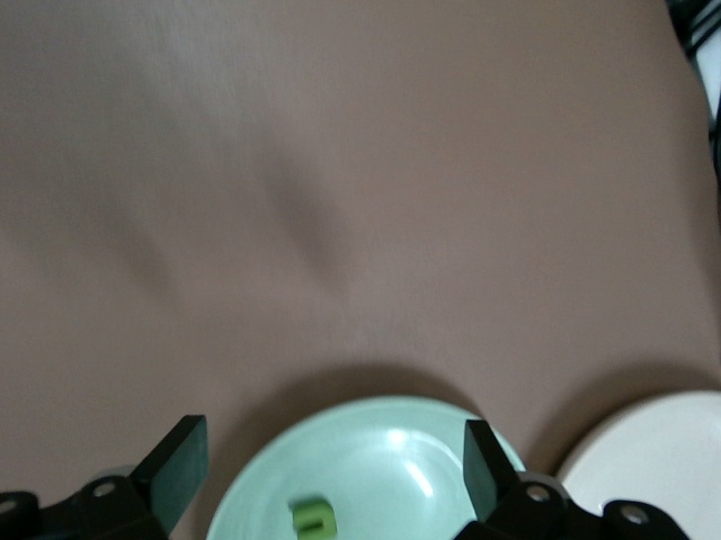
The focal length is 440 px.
Which one is closer to the lens, the point at (x=395, y=153) or the point at (x=594, y=377), in this image?
The point at (x=395, y=153).
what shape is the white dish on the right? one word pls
Round
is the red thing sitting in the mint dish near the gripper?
The small thing in the mint dish is green, not red.
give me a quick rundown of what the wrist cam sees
The black gripper fingers are at the bottom of the frame, over a plain brownish surface. Between them is a shiny mint green dish with a small green object on it, and part of a white dish shows at the lower right. Something dark with a pale patch is cut off at the top right corner.
